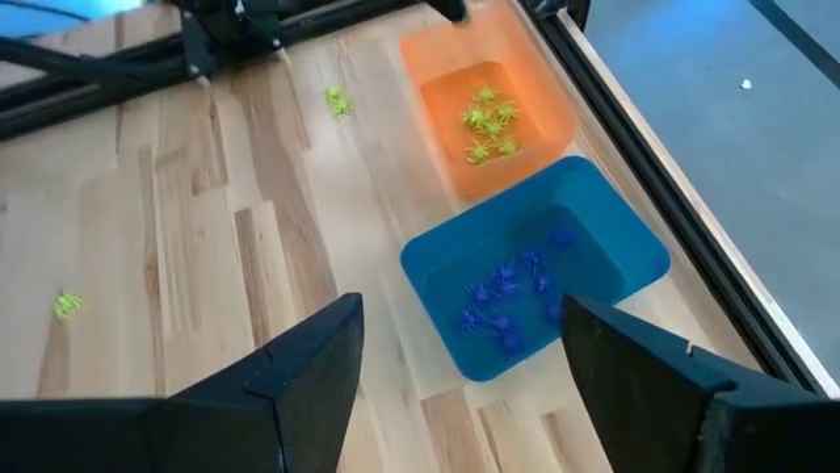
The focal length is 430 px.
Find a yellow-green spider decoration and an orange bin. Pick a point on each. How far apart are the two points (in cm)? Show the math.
Yellow-green spider decoration: at (68, 301), depth ≈ 43.8 cm
Orange bin: at (479, 53), depth ≈ 51.1 cm
Gap in the image plane ≈ 52.3 cm
Depth gap = 51.1 - 43.8 = 7.3 cm
Total distance = √(gap in the image plane² + depth gap²) = √(52.3² + 7.3²) = 52.8 cm
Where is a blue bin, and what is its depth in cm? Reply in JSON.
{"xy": [605, 258], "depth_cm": 39.4}
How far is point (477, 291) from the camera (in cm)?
39.2
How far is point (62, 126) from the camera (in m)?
0.541
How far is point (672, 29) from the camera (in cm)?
161.7
